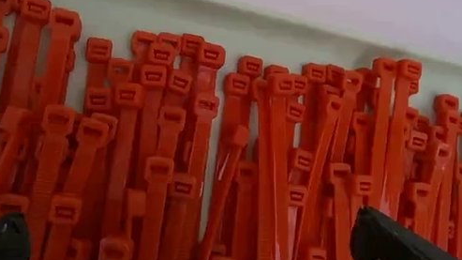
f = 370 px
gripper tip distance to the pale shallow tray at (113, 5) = 8.8 cm.
